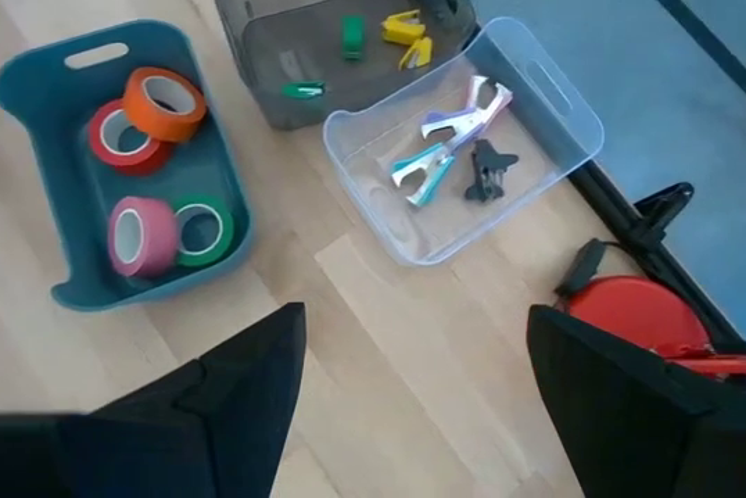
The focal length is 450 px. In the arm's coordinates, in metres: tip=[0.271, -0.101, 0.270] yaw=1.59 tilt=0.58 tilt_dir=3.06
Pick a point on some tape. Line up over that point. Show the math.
Tape: pixel (162, 101)
Spot straight below the gripper: (370, 338)
Error right in the picture ≈ -0.179 m
Error up in the picture ≈ 0.195 m
Picture right, in the arm's axes = (cos(yaw), sin(yaw)) = (cos(1.59), sin(1.59)) = (-0.019, 1.000)
Picture up, in the arm's axes = (-sin(yaw), cos(yaw)) = (-1.000, -0.019)
Move = error right × picture right + error up × picture up = -0.179 × (-0.019, 1.000) + 0.195 × (-1.000, -0.019) = (-0.192, -0.183) m
Goal = tip + move = (0.271, -0.101) + (-0.192, -0.183) = (0.079, -0.284) m
Distance to move = √((-0.192)² + (-0.183)²) = 0.265 m
Already lined up (within 0.02 m)? 0.265 ≥ 0.02, so no
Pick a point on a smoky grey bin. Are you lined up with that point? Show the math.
Smoky grey bin: pixel (264, 61)
Spot straight below the gripper: (370, 338)
Error right in the picture ≈ -0.104 m
Error up in the picture ≈ 0.260 m
Picture right, in the arm's axes = (cos(yaw), sin(yaw)) = (cos(1.59), sin(1.59)) = (-0.019, 1.000)
Picture up, in the arm's axes = (-sin(yaw), cos(yaw)) = (-1.000, -0.019)
Move = error right × picture right + error up × picture up = -0.104 × (-0.019, 1.000) + 0.260 × (-1.000, -0.019) = (-0.258, -0.109) m
Goal = tip + move = (0.271, -0.101) + (-0.258, -0.109) = (0.013, -0.210) m
Distance to move = √((-0.258)² + (-0.109)²) = 0.280 m
Lined up (within 0.02 m)? 0.280 ≥ 0.02, so no
